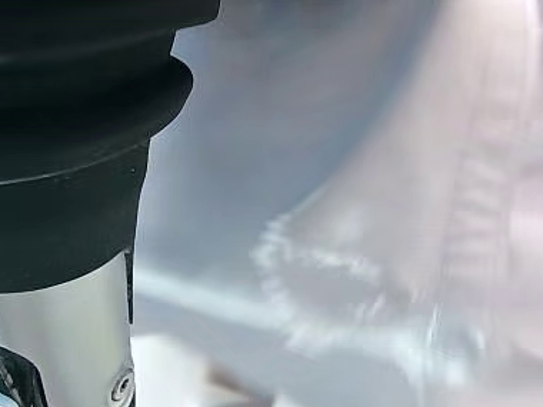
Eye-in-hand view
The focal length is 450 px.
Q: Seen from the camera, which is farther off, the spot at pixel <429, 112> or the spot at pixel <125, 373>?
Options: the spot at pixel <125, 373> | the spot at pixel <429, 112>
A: the spot at pixel <125, 373>
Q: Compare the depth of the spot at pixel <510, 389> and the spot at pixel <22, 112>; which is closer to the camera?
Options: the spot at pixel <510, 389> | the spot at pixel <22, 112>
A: the spot at pixel <22, 112>
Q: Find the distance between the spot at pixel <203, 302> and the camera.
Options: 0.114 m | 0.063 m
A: 0.114 m
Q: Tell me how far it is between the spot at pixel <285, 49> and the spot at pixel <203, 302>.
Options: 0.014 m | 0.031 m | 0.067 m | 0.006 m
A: 0.067 m
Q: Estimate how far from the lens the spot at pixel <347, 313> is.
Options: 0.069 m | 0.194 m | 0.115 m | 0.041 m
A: 0.115 m
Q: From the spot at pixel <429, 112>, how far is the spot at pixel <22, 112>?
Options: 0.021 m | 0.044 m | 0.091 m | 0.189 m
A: 0.091 m
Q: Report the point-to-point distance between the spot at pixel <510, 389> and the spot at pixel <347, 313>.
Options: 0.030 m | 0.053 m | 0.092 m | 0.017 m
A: 0.053 m
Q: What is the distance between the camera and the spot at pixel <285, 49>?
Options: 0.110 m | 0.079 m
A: 0.110 m
